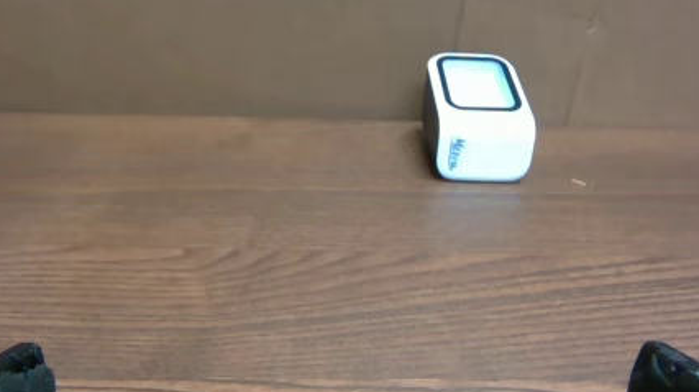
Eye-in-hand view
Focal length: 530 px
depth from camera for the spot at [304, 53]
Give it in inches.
23.5 inches.

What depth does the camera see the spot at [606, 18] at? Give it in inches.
23.2 inches.

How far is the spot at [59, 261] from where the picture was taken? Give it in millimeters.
373 millimeters.

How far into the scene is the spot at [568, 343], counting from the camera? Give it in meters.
0.344 meters.

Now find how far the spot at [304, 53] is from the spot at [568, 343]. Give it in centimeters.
40.5 centimeters.

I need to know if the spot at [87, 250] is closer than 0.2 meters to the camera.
Nope.

